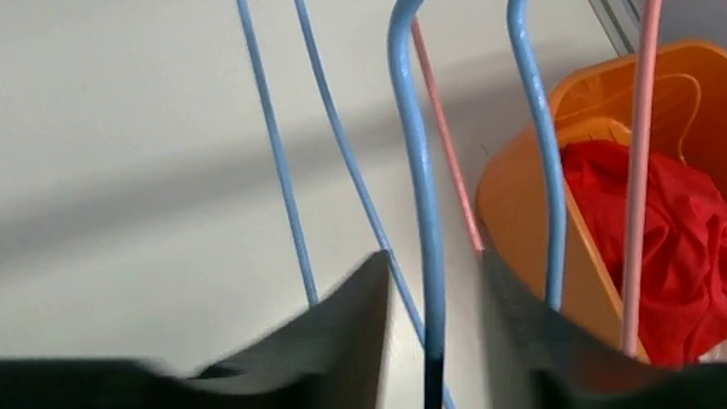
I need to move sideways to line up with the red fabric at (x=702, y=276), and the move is 0.21 meters right.
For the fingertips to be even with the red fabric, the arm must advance 0.15 meters.
